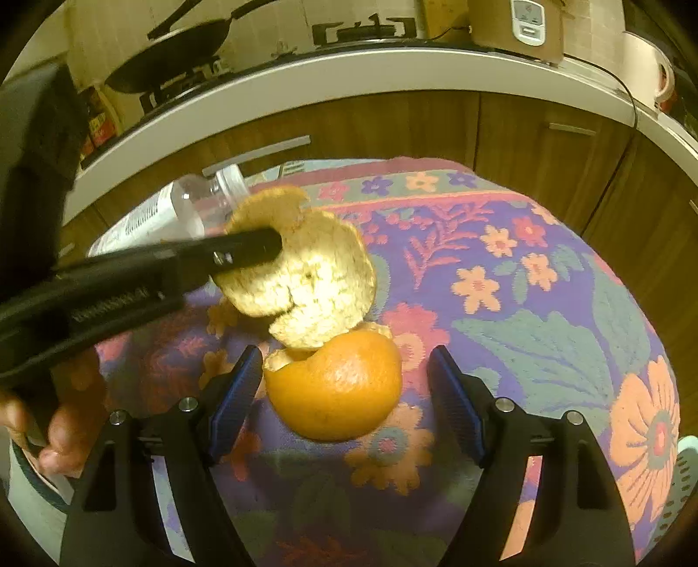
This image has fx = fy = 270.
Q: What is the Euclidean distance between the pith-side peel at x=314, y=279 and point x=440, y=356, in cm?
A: 7.2 centimetres
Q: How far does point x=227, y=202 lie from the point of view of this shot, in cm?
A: 19.6 centimetres
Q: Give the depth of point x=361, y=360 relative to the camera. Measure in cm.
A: 9.7 centimetres
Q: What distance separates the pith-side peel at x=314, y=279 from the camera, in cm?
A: 13.7 centimetres
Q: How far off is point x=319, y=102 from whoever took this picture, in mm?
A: 250 millimetres
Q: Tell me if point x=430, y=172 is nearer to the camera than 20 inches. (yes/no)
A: yes
